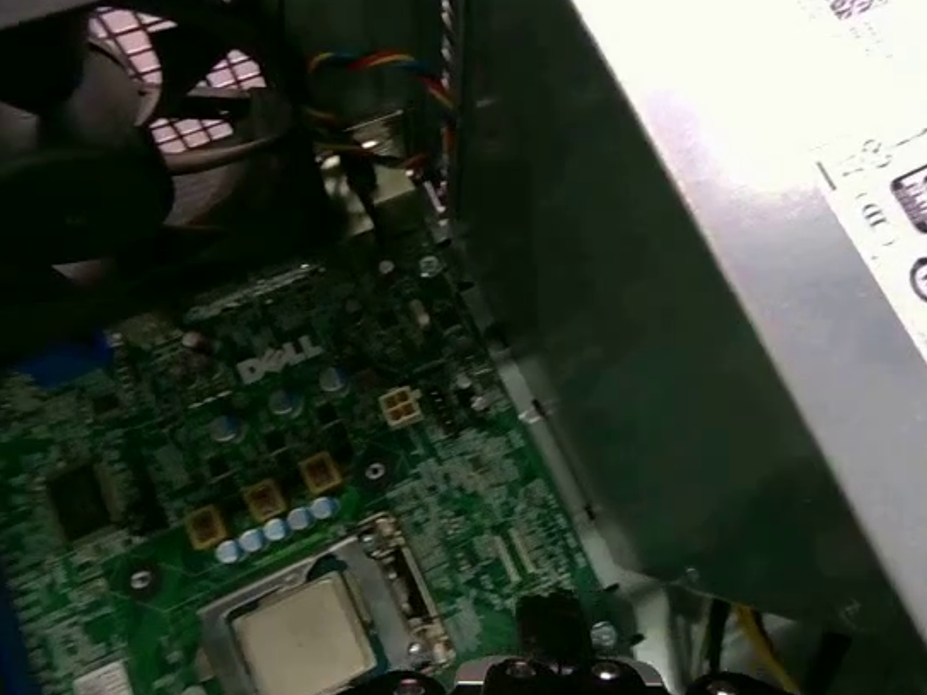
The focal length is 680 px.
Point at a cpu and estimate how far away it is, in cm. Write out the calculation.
Position in the image: (301, 641)
Edge pixels: (247, 666), (362, 622)
Size in pixels = sqrt((362 - 247)**2 + (666 - 622)**2) = 123 px
Real size ~ 3.4 cm
Depth = focal length * real size / size in pixels = 680 * 3.4 / 123 = 18.8 cm
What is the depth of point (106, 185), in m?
0.119
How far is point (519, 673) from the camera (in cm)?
10.6
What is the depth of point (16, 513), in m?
0.196
